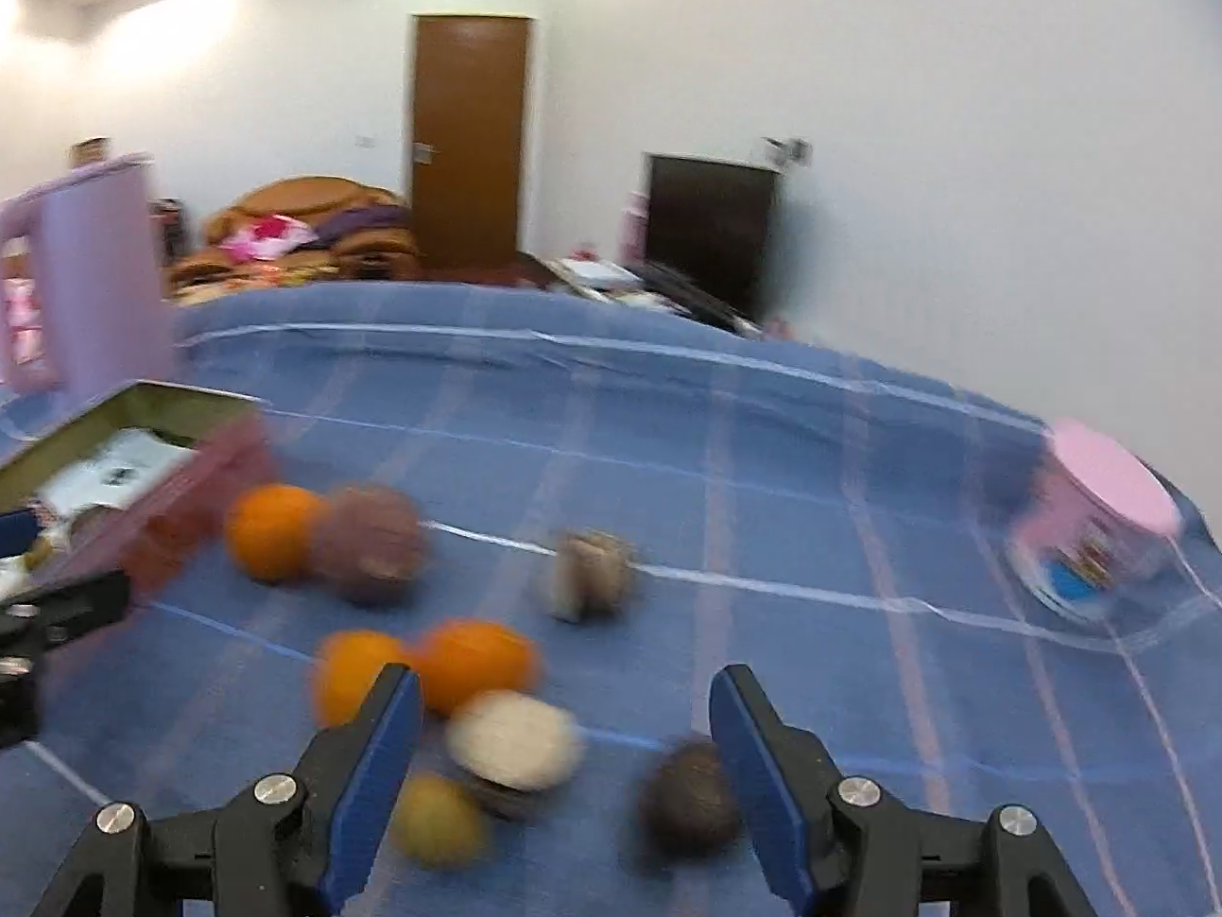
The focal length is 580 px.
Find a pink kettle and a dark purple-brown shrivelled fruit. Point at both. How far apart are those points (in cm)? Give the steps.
Pink kettle: pixel (101, 322), depth ≈ 33.2 cm
Dark purple-brown shrivelled fruit: pixel (369, 540), depth ≈ 20.6 cm
Gap across the image ≈ 33.8 cm
Depth gap = 33.2 - 20.6 = 12.6 cm
Total distance = √(gap across the image² + depth gap²) = √(33.8² + 12.6²) = 36.1 cm
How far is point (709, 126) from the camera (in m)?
1.658
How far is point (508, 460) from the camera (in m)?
0.325
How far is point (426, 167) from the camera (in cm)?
349.8
